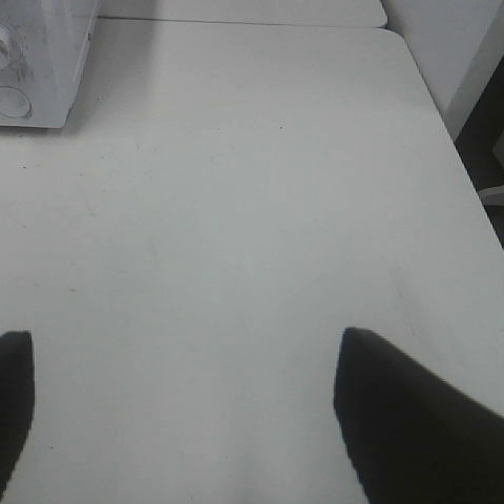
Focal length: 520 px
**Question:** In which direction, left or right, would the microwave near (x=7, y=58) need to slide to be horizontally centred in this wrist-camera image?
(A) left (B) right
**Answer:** B

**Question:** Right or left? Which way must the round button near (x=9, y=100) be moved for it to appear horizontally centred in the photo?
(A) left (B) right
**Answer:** B

